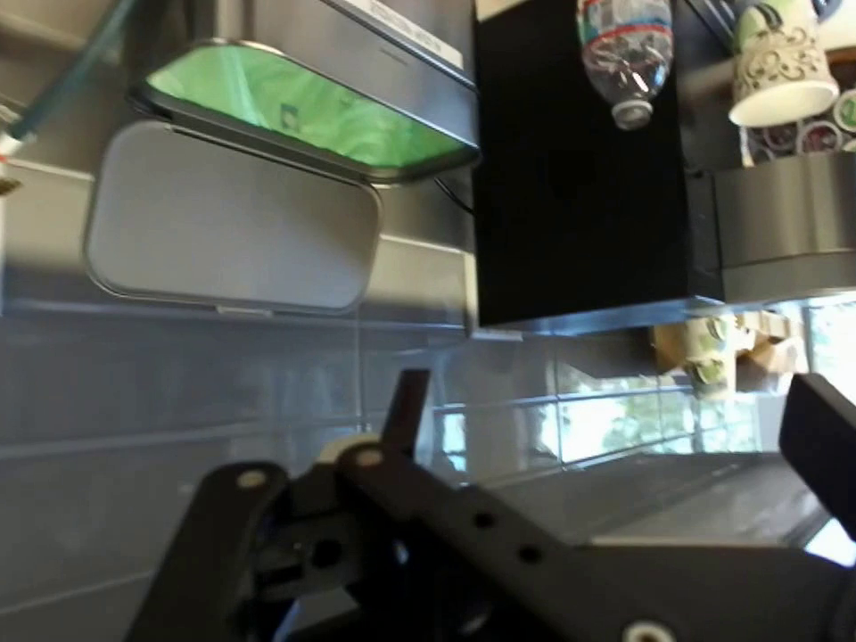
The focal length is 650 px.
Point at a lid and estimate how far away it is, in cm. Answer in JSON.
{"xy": [233, 230], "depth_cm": 46.5}
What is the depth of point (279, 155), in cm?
48.1
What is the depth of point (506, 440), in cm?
94.1
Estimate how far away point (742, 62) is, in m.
0.578
